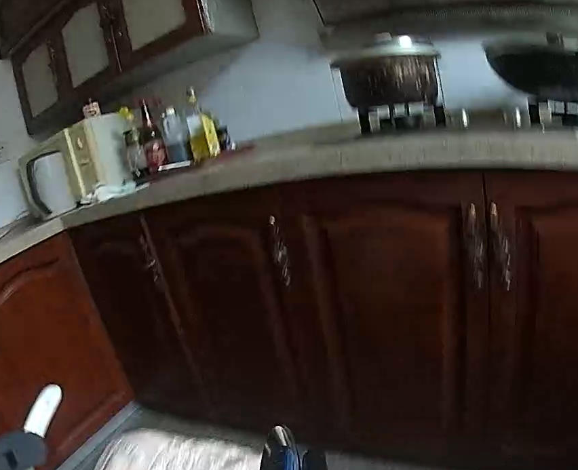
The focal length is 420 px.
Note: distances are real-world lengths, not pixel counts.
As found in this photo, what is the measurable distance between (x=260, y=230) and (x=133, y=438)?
54.8cm

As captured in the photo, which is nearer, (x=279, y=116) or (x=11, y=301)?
(x=11, y=301)

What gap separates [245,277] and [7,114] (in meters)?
1.471

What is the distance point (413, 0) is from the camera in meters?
1.027

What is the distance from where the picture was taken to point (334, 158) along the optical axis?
755 mm

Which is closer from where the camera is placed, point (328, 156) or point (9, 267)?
point (328, 156)

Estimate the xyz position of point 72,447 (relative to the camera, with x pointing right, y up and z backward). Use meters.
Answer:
(-0.749, -0.670, -1.138)

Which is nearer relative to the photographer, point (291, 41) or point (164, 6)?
point (164, 6)

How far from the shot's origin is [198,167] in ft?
3.659

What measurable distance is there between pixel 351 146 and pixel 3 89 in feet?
5.535

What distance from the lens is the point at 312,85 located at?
4.352 ft

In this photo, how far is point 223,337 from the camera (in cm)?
106.9

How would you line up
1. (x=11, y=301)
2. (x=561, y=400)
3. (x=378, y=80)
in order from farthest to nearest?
1. (x=11, y=301)
2. (x=378, y=80)
3. (x=561, y=400)

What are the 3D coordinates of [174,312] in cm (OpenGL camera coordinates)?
(-32.2, -20.7, -112.2)

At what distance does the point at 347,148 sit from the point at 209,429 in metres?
1.004

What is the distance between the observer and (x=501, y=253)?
2.211 ft

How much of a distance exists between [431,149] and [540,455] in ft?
2.340

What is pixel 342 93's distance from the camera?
4.244ft

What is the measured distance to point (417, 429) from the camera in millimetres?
876

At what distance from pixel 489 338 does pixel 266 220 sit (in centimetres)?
51.3

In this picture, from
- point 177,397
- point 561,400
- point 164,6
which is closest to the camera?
point 561,400

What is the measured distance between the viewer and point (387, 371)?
866mm

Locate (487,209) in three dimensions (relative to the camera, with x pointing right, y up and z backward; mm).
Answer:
(337, 60, -665)
